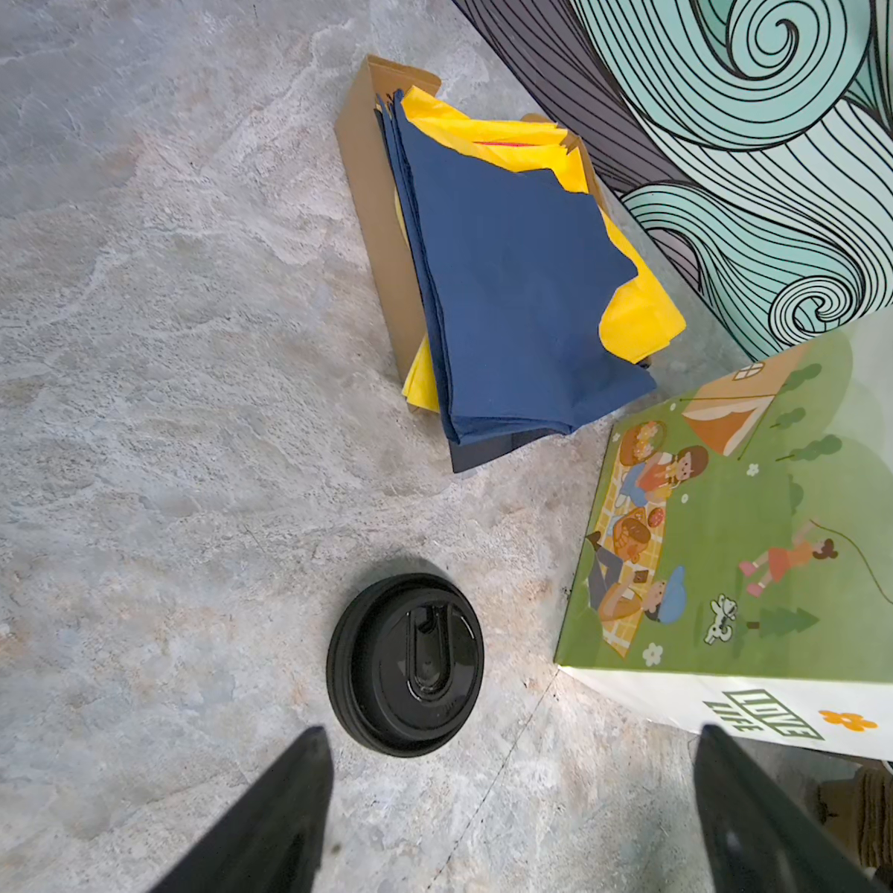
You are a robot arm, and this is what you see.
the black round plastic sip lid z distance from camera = 263 millimetres
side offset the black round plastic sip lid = 53 millimetres left
